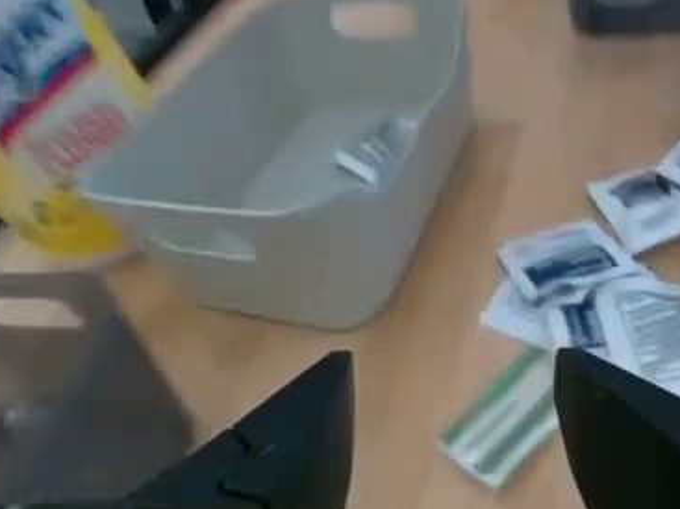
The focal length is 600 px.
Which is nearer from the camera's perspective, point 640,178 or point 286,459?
point 286,459

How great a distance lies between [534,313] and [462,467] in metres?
0.072

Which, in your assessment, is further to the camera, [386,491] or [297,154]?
[297,154]

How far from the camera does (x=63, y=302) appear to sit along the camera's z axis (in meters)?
0.242

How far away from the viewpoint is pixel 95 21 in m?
0.317

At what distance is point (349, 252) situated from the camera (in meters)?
0.244

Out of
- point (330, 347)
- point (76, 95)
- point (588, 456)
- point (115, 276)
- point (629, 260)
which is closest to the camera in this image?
point (588, 456)

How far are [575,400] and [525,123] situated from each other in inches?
11.16

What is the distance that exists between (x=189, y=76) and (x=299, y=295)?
15.0 cm

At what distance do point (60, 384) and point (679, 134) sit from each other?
334 mm

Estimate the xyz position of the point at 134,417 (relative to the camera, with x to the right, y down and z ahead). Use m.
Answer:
(-0.075, 0.060, 0.225)

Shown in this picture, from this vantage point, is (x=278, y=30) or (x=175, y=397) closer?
(x=175, y=397)

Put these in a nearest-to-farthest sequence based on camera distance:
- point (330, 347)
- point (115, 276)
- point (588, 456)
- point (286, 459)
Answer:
point (286, 459) < point (588, 456) < point (330, 347) < point (115, 276)

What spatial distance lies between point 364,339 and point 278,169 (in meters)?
0.152

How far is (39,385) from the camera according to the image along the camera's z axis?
0.986 feet

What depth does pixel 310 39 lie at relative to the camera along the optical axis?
15.09 inches

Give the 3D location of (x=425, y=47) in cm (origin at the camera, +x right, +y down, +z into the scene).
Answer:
(5.1, -12.2, 35.1)

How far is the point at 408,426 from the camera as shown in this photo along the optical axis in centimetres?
23.3

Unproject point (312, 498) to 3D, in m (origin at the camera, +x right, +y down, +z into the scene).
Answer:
(-0.003, 0.030, 0.074)

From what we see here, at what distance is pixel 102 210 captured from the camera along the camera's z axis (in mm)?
268

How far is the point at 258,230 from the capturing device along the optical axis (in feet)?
0.751

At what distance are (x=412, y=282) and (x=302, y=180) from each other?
0.114 m

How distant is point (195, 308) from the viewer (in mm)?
321
